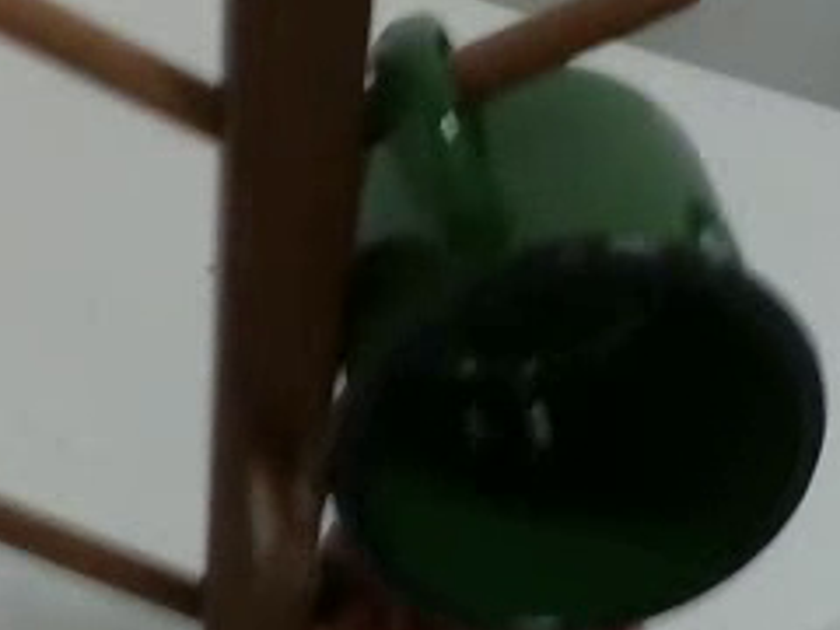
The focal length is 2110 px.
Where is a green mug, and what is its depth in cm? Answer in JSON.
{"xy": [582, 414], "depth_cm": 44.0}
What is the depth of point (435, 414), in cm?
43.3
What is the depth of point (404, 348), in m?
0.354
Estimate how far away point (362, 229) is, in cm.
38.2
